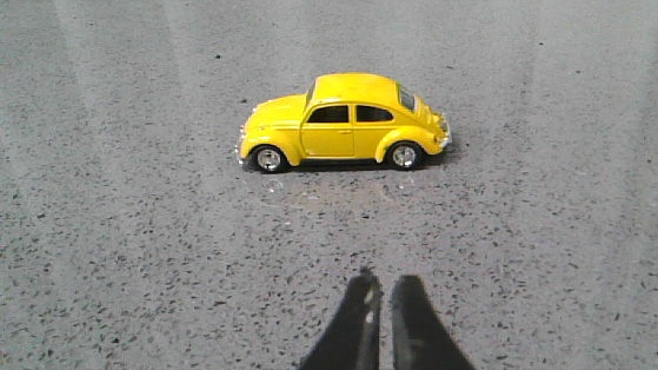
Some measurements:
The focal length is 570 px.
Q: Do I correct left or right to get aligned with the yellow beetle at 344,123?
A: Left.
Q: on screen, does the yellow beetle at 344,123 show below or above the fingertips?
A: Above.
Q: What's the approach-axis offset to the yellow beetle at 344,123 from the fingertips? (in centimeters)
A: About 17.3 cm.
